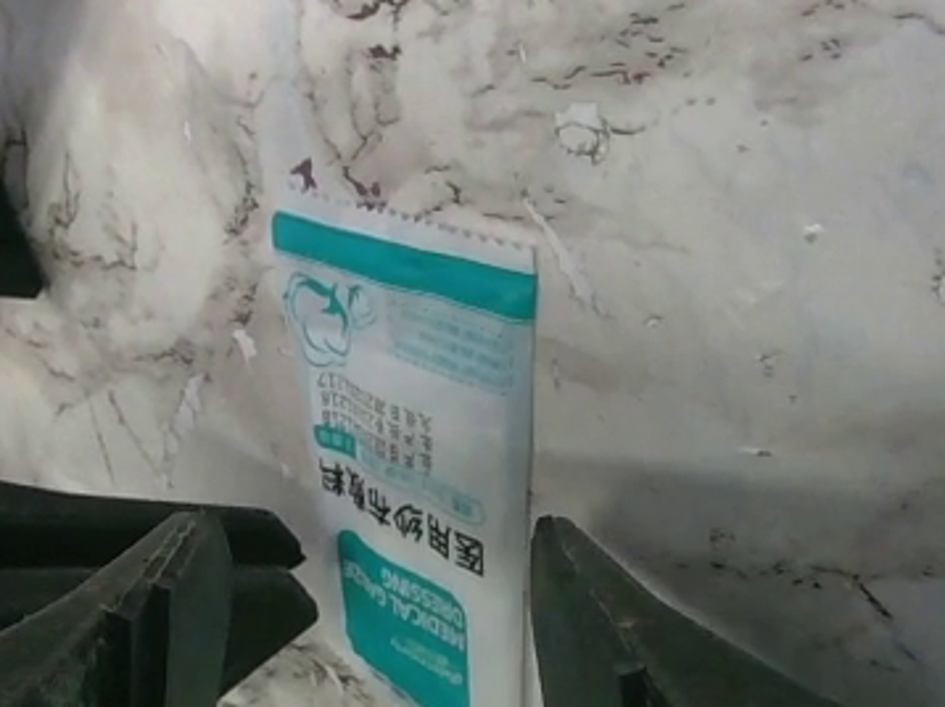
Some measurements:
Prompt: Give the distance from the end effector fingertips to the teal-printed plaster packet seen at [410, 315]. Measure in inches.
Response: 1.6 inches

